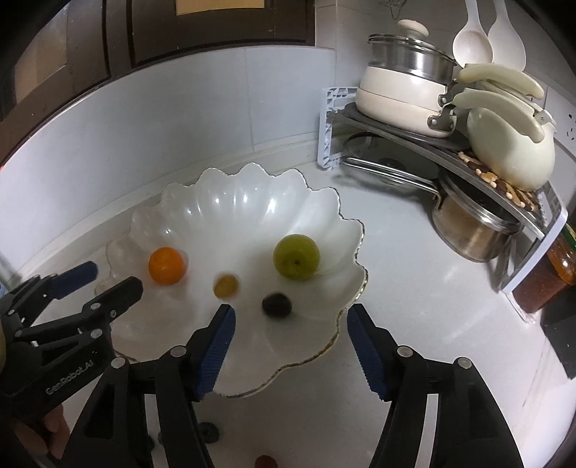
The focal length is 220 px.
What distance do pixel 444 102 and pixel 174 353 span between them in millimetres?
371

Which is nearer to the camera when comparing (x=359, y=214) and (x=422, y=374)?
(x=422, y=374)

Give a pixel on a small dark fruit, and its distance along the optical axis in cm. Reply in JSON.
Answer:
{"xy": [276, 304], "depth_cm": 19.9}

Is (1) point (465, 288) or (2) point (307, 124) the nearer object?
(1) point (465, 288)

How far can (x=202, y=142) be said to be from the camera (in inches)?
12.27

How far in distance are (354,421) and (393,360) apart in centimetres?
13.7

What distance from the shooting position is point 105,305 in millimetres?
92

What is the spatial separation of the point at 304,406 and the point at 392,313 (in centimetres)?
13.4

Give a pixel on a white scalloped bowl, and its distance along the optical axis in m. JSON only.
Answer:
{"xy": [230, 202], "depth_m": 0.294}

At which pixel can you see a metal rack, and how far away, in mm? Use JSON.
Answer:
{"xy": [447, 161], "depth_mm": 210}

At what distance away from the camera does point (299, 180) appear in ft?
0.897

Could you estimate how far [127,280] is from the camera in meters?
0.119

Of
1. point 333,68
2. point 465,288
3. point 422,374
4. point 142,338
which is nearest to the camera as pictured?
point 422,374

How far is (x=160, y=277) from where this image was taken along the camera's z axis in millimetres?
220

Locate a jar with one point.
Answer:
(554, 266)

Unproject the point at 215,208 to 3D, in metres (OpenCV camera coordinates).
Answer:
(-0.105, -0.054, 0.292)

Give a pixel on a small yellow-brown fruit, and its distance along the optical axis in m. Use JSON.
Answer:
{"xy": [226, 285], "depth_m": 0.235}

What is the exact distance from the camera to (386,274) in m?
0.254

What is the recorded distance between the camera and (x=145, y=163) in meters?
0.276

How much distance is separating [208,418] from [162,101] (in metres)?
0.392

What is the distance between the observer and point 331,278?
0.706 ft

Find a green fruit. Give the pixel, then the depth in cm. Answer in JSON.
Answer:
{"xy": [296, 256], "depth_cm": 21.3}

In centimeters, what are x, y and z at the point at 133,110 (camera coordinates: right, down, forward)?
(-22.5, -19.5, 21.1)
